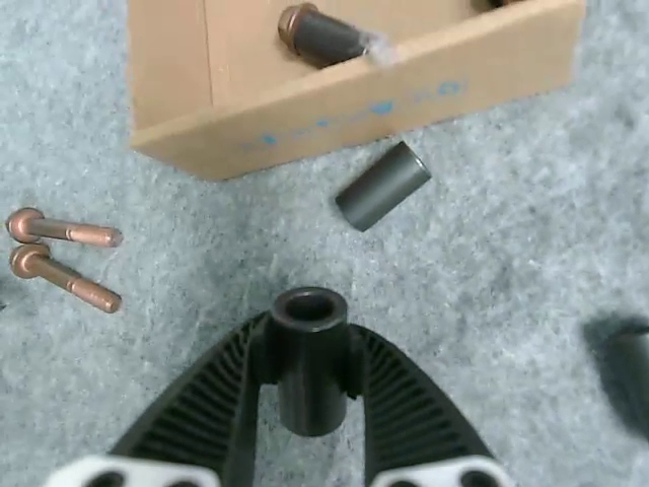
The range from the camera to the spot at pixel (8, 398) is 264 millimetres.
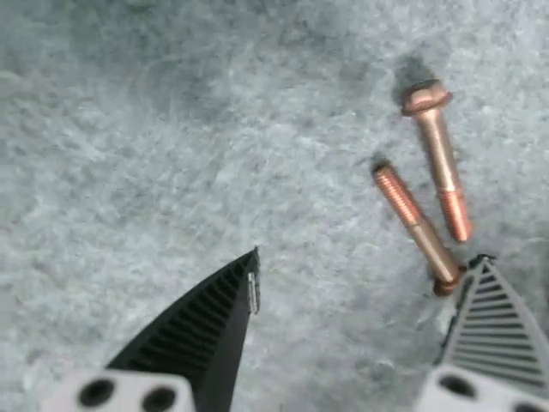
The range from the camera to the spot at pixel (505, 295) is 97 millimetres.
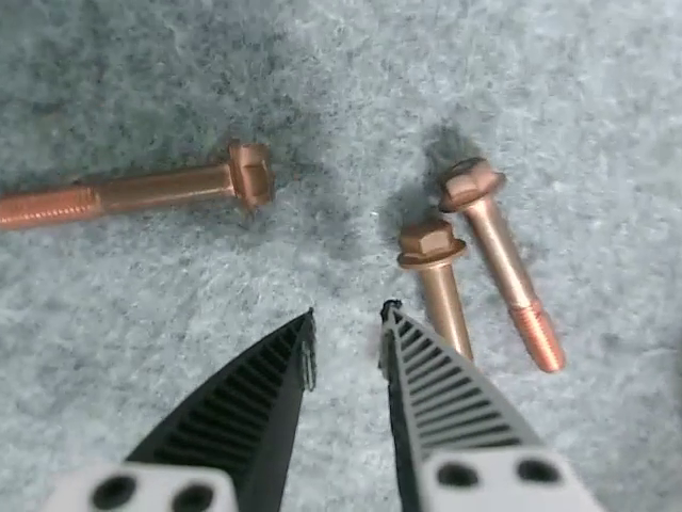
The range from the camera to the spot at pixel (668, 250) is 164 millimetres.
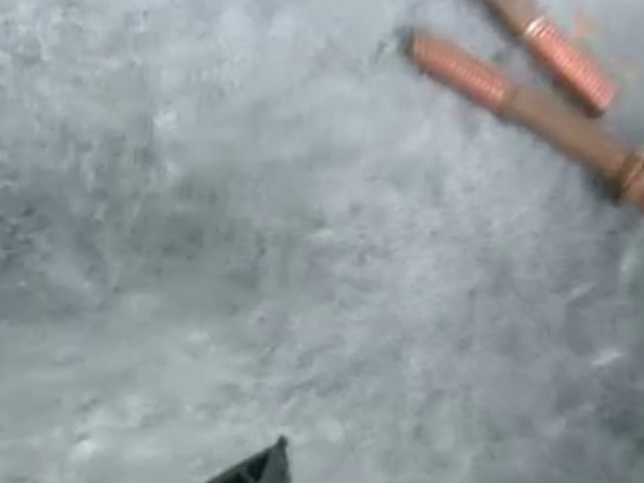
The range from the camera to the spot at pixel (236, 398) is 210 millimetres.
